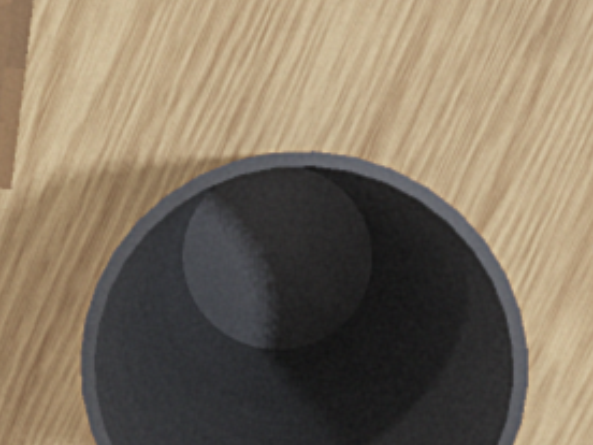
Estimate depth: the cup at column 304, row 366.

about 29.1 cm

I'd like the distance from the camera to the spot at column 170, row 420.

about 23.6 cm

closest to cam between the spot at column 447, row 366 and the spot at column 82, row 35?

the spot at column 447, row 366

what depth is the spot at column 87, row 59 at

about 28.5 cm

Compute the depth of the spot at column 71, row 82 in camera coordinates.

about 28.6 cm

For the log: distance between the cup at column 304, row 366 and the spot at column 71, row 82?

about 11.1 cm

